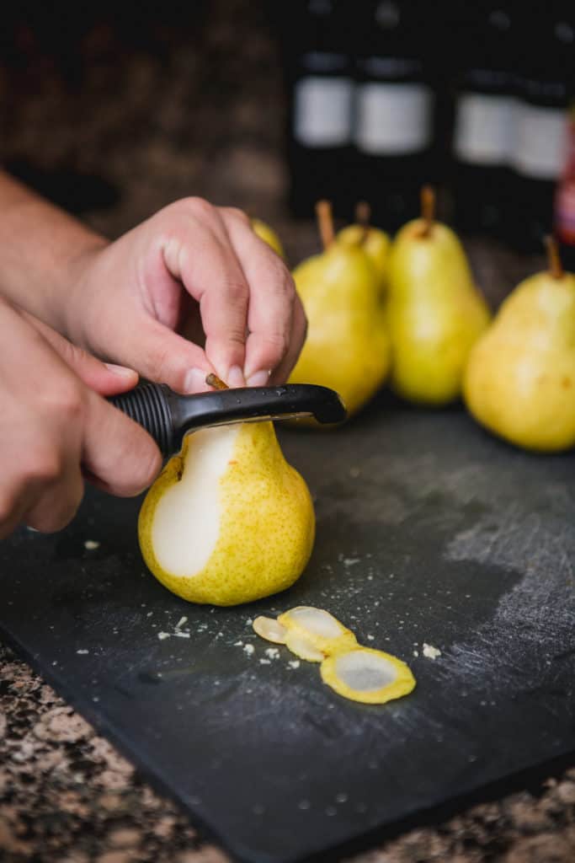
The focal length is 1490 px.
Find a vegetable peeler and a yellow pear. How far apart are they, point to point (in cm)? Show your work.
Vegetable peeler: pixel (223, 409), depth ≈ 62.9 cm
Yellow pear: pixel (342, 321), depth ≈ 86.5 cm
Difference across the image ≈ 8.0 cm
Depth difference = 86.5 − 62.9 = 23.6 cm
Distance = √(difference across the image² + depth difference²) = √(8.0² + 23.6²) = 24.9 cm
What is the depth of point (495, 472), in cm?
82.6
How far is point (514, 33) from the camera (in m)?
1.171
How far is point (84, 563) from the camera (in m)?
0.707
